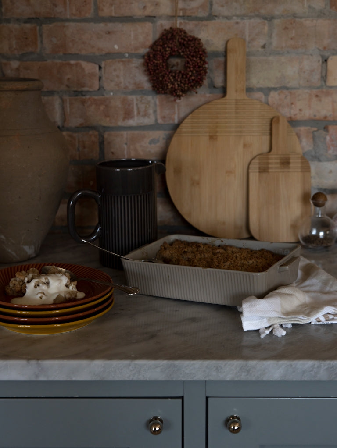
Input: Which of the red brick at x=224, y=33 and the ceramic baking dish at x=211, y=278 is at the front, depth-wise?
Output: The nearer one is the ceramic baking dish.
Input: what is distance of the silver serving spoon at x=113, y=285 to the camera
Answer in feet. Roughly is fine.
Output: 4 feet.
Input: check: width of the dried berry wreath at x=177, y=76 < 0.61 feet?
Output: Yep.
